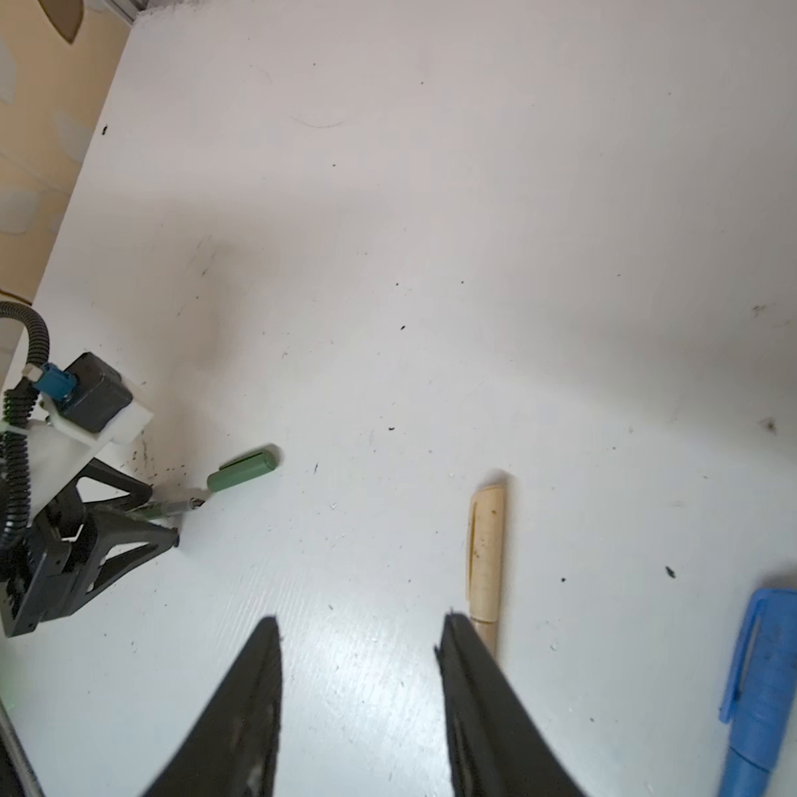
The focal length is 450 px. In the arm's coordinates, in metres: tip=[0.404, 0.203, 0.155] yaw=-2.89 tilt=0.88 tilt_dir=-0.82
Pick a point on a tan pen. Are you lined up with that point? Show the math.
Tan pen: at (487, 545)
Spot straight below the gripper: (502, 575)
Offset right in the image ≈ -0.005 m
Offset up in the image ≈ 0.013 m
Image right, in the arm's axes = (cos(yaw), sin(yaw)) = (cos(-2.89), sin(-2.89)) = (-0.969, -0.249)
Image up, in the arm's axes = (-sin(yaw), cos(yaw)) = (0.249, -0.969)
Move = offset right × image right + offset up × image up = -0.005 × (-0.969, -0.249) + 0.013 × (0.249, -0.969) = (0.008, -0.011) m
Target = tip + move = (0.404, 0.203) + (0.008, -0.011) = (0.412, 0.192) m
Distance to move = √(0.008² + (-0.011)²) = 0.014 m
Lined up (within 0.02 m)? 0.014 < 0.02, so yes
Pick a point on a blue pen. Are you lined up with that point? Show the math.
Blue pen: at (768, 683)
Spot straight below the gripper: (502, 575)
Offset right in the image ≈ 0.090 m
Offset up in the image ≈ -0.029 m
Image right, in the arm's axes = (cos(yaw), sin(yaw)) = (cos(-2.89), sin(-2.89)) = (-0.969, -0.249)
Image up, in the arm's axes = (-sin(yaw), cos(yaw)) = (0.249, -0.969)
Move = offset right × image right + offset up × image up = 0.090 × (-0.969, -0.249) + (-0.029) × (0.249, -0.969) = (-0.094, 0.006) m
Target = tip + move = (0.404, 0.203) + (-0.094, 0.006) = (0.310, 0.209) m
Distance to move = √((-0.094)² + 0.006²) = 0.094 m
Lined up (within 0.02 m)? 0.094 ≥ 0.02, so no
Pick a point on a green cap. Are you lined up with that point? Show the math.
Green cap: at (244, 467)
Spot straight below the gripper: (502, 575)
Offset right in the image ≈ -0.166 m
Offset up in the image ≈ 0.057 m
Image right, in the arm's axes = (cos(yaw), sin(yaw)) = (cos(-2.89), sin(-2.89)) = (-0.969, -0.249)
Image up, in the arm's axes = (-sin(yaw), cos(yaw)) = (0.249, -0.969)
Move = offset right × image right + offset up × image up = -0.166 × (-0.969, -0.249) + 0.057 × (0.249, -0.969) = (0.175, -0.014) m
Target = tip + move = (0.404, 0.203) + (0.175, -0.014) = (0.579, 0.189) m
Distance to move = √(0.175² + (-0.014)²) = 0.176 m
Lined up (within 0.02 m)? 0.176 ≥ 0.02, so no
